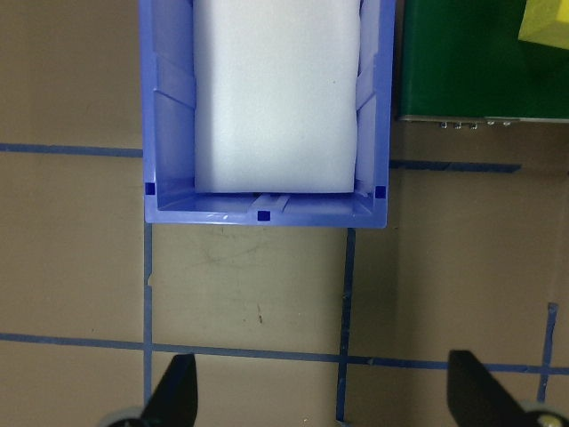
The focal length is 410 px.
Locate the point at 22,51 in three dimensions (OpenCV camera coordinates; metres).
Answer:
(-0.302, -0.185, 0.466)

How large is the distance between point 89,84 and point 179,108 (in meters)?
0.155

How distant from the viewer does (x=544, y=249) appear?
0.464m

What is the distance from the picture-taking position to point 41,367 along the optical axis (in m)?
0.517

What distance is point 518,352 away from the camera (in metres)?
0.480

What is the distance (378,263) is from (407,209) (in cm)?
7.1

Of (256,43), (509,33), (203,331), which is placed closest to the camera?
(509,33)

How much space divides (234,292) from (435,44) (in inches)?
13.30

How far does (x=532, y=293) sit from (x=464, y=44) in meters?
0.289

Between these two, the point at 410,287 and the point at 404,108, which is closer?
the point at 404,108

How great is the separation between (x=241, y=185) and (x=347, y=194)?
0.374ft

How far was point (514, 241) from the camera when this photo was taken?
0.464 meters

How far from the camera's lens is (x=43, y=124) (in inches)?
18.72

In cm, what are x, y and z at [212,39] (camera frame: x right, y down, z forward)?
(-7.7, -17.9, 42.2)

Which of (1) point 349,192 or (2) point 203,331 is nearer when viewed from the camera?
(1) point 349,192

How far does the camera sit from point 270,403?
0.506 m

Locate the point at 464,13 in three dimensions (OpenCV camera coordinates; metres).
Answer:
(0.161, -0.182, 0.374)

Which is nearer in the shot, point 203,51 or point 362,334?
point 203,51

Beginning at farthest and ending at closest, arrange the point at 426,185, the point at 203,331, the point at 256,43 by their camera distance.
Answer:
the point at 203,331, the point at 426,185, the point at 256,43

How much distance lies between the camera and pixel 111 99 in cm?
46.8

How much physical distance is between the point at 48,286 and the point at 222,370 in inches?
9.30

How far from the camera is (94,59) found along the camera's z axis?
46.3 centimetres

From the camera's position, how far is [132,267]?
19.39 inches
